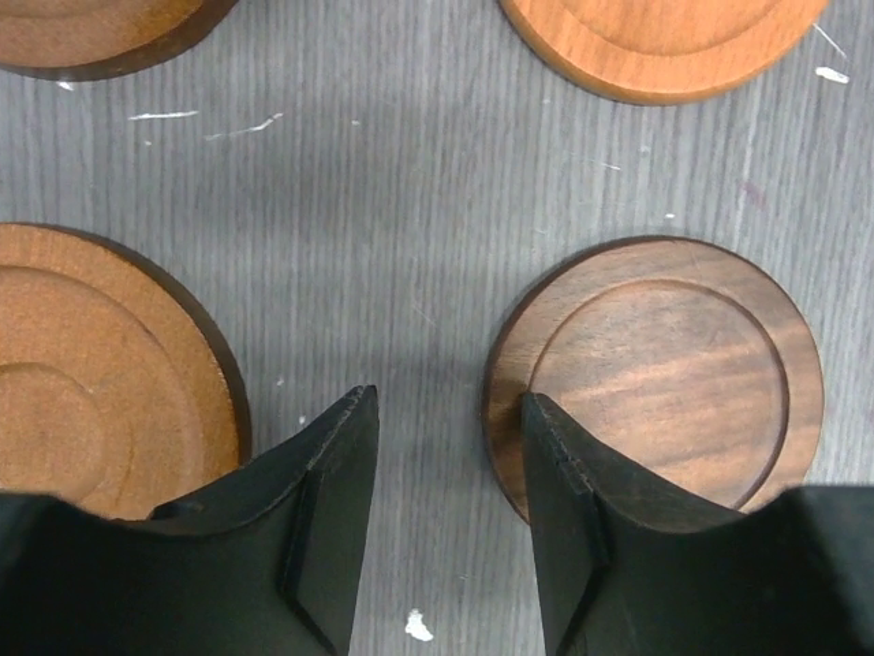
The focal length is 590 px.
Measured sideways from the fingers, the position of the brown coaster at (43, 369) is one hundred four millimetres to the left.
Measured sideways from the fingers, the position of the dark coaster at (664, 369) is fifty-six millimetres to the right.
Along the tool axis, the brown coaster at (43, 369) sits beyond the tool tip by six millimetres.
